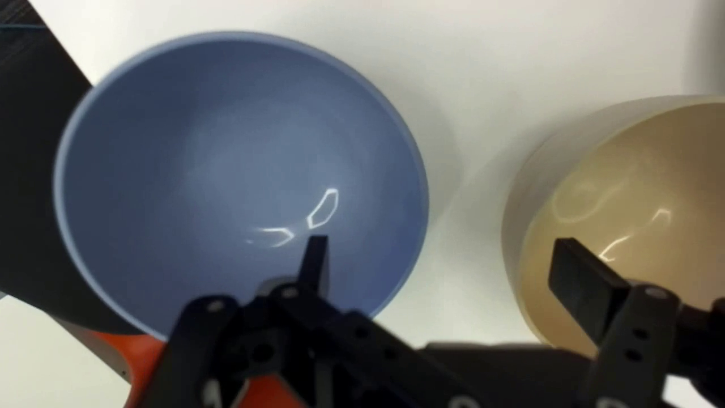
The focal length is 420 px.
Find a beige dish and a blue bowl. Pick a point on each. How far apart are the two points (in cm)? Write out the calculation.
Beige dish: pixel (620, 182), depth ≈ 25.0 cm
Blue bowl: pixel (238, 151), depth ≈ 23.3 cm
Offset across the image ≈ 22.5 cm
Depth offset = 25.0 - 23.3 = 1.7 cm
Distance = √(offset across the image² + depth offset²) = √(22.5² + 1.7²) = 22.6 cm
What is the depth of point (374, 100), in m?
0.155
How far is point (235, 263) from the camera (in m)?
0.237
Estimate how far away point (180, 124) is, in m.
0.195
